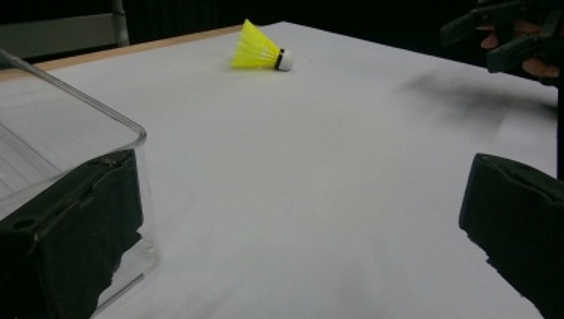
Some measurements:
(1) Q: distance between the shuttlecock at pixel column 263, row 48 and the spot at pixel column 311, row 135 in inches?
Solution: ~7.2in.
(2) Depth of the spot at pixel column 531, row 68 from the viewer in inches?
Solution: ~14.7in.
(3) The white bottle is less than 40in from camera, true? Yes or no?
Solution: Not in frame.
